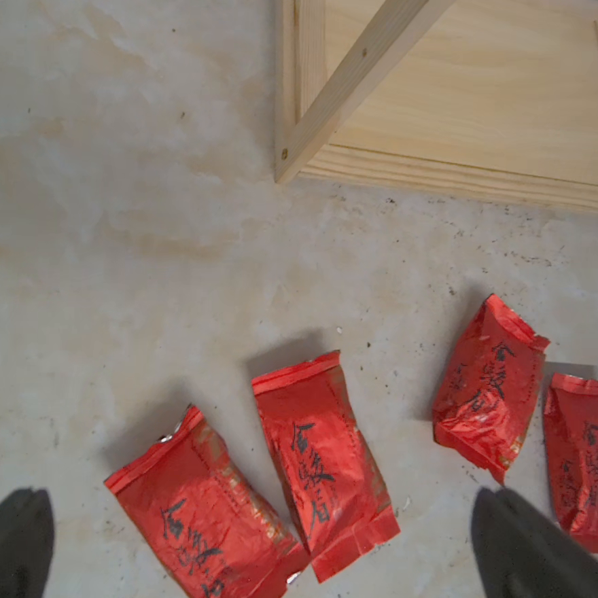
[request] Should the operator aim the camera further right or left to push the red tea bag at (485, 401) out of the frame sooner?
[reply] left
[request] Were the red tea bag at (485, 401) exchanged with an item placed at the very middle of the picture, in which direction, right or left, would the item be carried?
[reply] right
